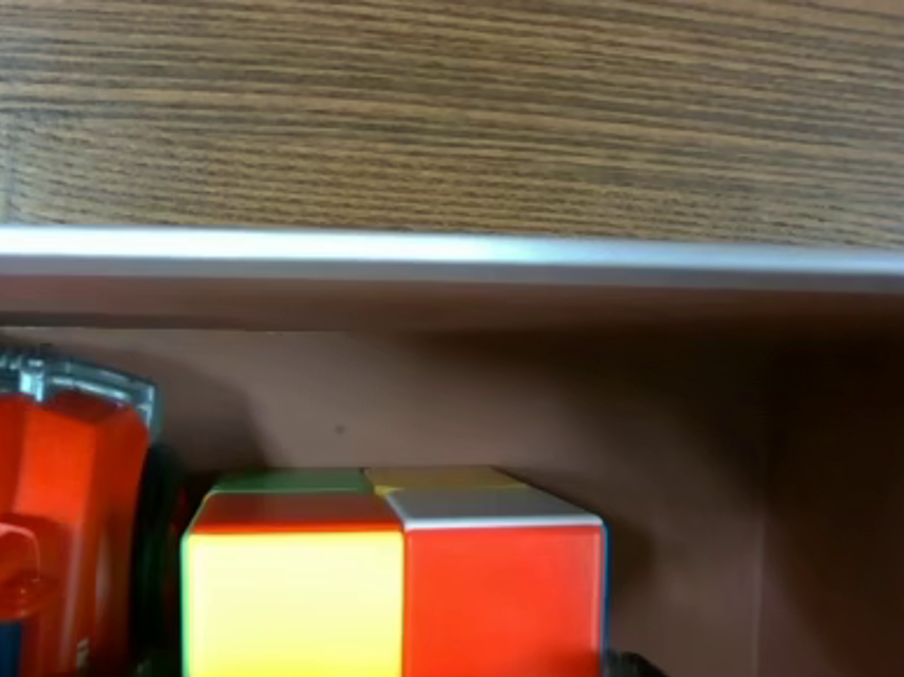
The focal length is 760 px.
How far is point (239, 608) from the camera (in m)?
0.085
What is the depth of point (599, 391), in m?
0.142
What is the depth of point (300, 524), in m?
0.087
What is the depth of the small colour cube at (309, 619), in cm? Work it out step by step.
Physical span ~ 2.4 cm
Opposite edges: (183, 619), (400, 619)
Span in the image = 400 - 183 = 217 px
Depth = focal length * physical span / span in the image = 760 * 2.4 / 217 = 8.4 cm
